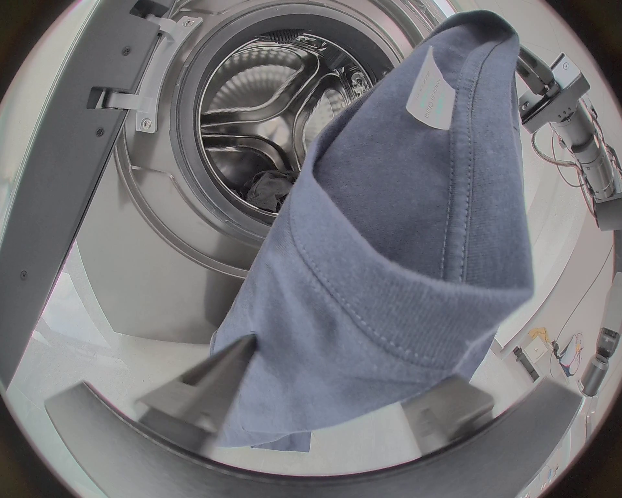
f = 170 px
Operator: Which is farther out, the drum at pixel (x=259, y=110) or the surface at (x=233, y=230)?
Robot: the drum at pixel (x=259, y=110)
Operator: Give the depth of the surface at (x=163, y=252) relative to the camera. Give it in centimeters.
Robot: 17 cm
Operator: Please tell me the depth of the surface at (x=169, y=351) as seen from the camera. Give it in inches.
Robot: 10 in
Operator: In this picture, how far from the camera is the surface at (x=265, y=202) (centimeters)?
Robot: 27 cm
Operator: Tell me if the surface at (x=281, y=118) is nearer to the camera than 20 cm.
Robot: nope
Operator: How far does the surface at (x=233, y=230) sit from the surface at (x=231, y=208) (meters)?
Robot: 0.03 m
